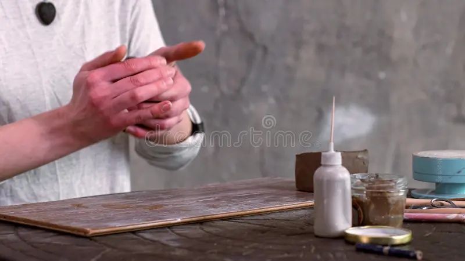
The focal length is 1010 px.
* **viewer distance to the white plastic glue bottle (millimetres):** 1128
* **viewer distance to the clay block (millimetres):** 1394
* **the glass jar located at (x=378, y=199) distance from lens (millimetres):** 1139
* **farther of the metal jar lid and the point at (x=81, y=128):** point at (x=81, y=128)
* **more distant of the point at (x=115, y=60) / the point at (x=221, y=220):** point at (x=115, y=60)
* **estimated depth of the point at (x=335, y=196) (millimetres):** 1129
